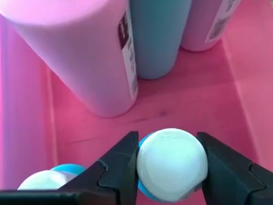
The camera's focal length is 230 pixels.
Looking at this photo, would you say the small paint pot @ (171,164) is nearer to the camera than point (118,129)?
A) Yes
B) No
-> A
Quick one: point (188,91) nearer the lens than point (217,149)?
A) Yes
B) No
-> B
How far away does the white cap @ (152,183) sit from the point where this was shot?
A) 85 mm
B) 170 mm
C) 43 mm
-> A
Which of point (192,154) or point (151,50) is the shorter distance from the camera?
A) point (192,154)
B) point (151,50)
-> A
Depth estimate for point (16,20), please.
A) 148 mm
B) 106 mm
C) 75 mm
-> C
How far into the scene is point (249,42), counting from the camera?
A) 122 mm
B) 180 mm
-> B
